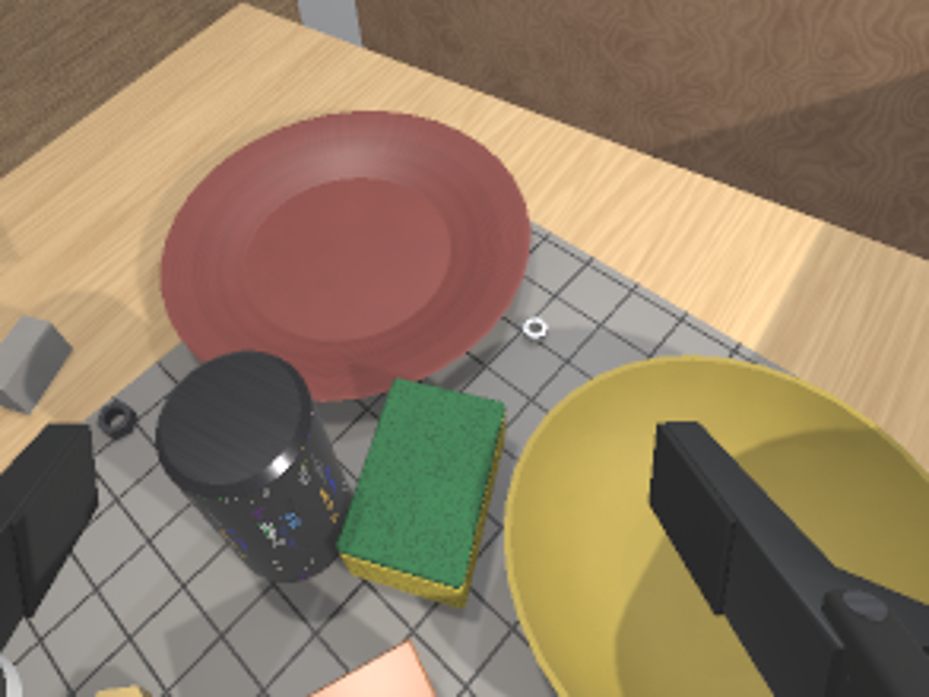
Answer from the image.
How would the gripper need to translate, in its own coordinates, for its tips to touch the can?
(A) left: 0.046 m, then down: 0.081 m, then forward: 0.131 m
(B) left: 0.046 m, then up: 0.081 m, then forward: 0.131 m
(C) right: 0.046 m, then down: 0.081 m, then forward: 0.131 m
(D) right: 0.046 m, then up: 0.081 m, then forward: 0.131 m
=> (A)
How far ahead along the tool axis is the plate at 347,251 from the TCP?
(A) 0.176 m
(B) 0.361 m
(C) 0.252 m
(D) 0.123 m
=> (B)
How far above or below the gripper's pointing line does the sponge at 426,492 sit in the in-hand camera?
(A) down: 0.131 m
(B) up: 0.131 m
=> (A)
you're the gripper. is the block at 23,365 less than 0.8 m from your fingertips?
(A) Yes
(B) No
=> (A)
left/right distance from the fingertips to the plate at 347,251
=> left: 0.018 m
